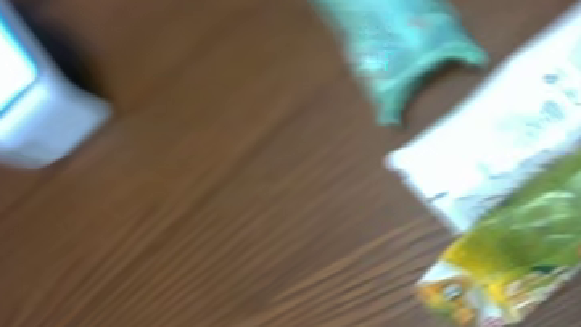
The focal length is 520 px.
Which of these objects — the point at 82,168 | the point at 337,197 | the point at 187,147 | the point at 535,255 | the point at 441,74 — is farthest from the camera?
the point at 82,168

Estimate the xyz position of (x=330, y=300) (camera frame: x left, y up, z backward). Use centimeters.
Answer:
(-2.9, -9.7, -36.4)

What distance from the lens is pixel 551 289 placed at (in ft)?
0.883

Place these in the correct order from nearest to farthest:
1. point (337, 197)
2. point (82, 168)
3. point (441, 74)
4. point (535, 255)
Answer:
point (535, 255) → point (441, 74) → point (337, 197) → point (82, 168)

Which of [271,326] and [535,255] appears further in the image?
[271,326]

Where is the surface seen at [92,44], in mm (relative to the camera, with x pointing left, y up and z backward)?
(179, 109, -509)

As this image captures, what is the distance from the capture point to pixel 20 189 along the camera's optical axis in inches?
21.01

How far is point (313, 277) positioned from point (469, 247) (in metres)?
0.132

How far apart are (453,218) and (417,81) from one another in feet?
0.307

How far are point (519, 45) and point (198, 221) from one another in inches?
10.69

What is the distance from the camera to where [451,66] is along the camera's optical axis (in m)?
0.342

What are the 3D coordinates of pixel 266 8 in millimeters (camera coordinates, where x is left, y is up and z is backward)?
(17, 121, -421)

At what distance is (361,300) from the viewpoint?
1.160 ft

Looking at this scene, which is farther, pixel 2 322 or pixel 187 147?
pixel 2 322

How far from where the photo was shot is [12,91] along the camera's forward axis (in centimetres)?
44.8

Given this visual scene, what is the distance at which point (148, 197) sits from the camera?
0.455 metres

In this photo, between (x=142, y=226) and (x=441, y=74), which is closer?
(x=441, y=74)

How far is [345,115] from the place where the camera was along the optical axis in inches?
14.82

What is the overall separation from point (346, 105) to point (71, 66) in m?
0.286

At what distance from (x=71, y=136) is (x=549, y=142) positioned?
1.301 feet

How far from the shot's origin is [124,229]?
0.464m

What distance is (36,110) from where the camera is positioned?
0.448 meters

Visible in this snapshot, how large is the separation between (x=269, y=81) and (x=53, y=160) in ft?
0.749
